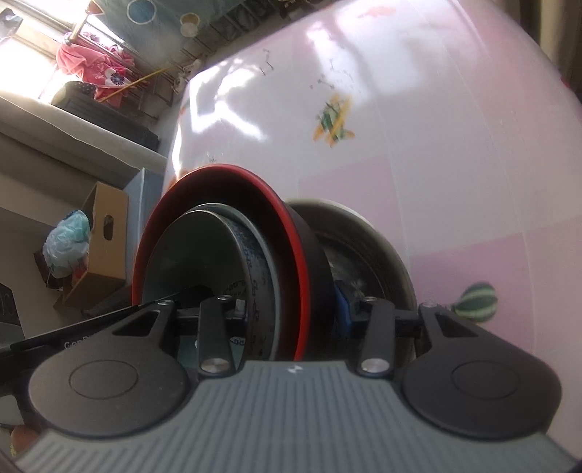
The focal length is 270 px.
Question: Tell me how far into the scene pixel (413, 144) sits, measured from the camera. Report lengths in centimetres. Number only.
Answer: 23.8

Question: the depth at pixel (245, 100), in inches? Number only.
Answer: 15.7

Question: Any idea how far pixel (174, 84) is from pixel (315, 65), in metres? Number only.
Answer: 1.801

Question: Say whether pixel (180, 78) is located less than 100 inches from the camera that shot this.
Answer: yes

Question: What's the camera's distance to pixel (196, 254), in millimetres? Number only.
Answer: 170

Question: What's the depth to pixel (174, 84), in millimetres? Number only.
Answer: 1682

